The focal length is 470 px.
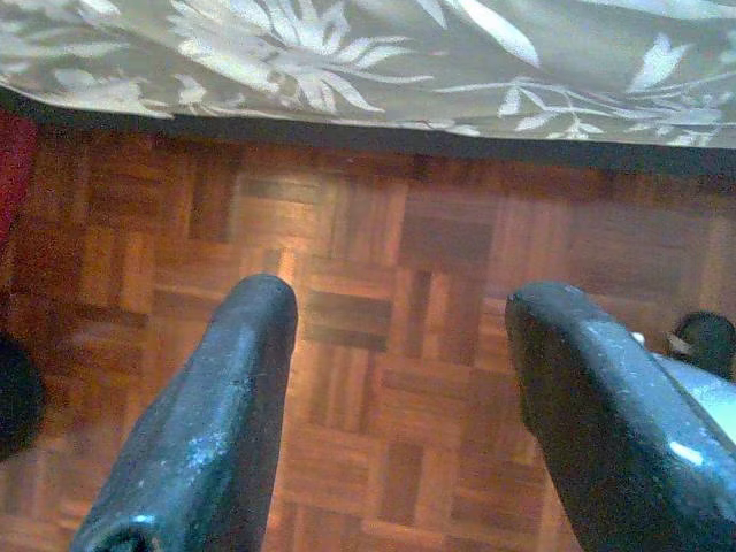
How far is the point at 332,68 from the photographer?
37.0 cm

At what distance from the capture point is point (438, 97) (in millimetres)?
394

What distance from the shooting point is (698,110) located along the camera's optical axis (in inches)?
13.96

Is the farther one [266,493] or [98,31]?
[98,31]

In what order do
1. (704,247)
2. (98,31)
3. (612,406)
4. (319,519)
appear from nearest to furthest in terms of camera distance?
(612,406) < (98,31) < (704,247) < (319,519)

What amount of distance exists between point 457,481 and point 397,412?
134 millimetres

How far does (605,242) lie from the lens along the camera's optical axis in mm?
625

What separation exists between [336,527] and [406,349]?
0.301 meters

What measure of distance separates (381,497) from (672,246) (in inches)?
21.51

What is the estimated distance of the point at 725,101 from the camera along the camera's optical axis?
339 millimetres

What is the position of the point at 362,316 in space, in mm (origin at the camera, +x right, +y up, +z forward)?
(-7, -62, 685)

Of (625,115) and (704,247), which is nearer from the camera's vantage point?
(625,115)

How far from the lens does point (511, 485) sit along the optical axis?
662 mm

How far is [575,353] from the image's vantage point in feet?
0.237

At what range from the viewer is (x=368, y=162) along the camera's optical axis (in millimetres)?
670

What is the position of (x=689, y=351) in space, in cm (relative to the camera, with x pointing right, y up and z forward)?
(42.5, -10.1, 60.0)

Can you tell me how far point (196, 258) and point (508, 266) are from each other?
470mm

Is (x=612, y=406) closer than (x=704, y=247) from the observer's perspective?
Yes

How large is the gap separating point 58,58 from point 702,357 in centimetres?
79.8

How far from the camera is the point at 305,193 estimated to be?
2.254 feet

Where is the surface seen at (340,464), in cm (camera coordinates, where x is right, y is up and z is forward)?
(-4.0, -28.8, 70.1)

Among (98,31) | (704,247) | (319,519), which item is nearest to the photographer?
(98,31)

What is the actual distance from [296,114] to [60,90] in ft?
0.829
